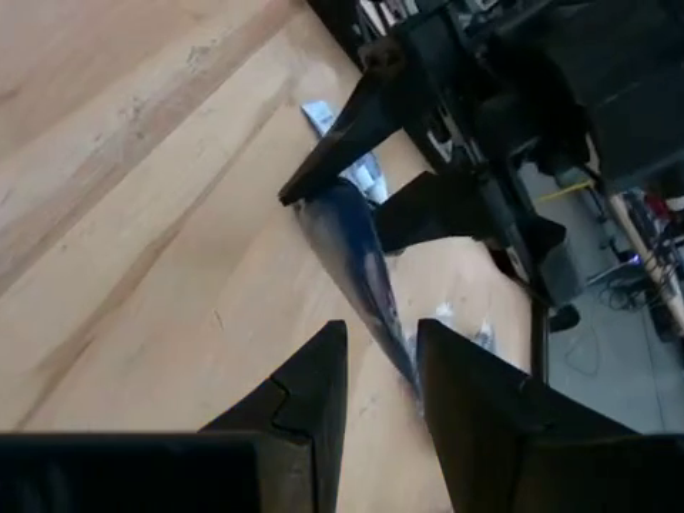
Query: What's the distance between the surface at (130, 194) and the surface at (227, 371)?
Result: 12.7 centimetres.
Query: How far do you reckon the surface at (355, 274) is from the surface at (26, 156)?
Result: 20.2 centimetres.
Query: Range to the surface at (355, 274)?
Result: 17.1 centimetres.
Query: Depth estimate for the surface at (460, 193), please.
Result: 19.9 centimetres.
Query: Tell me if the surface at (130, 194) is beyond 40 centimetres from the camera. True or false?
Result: False.
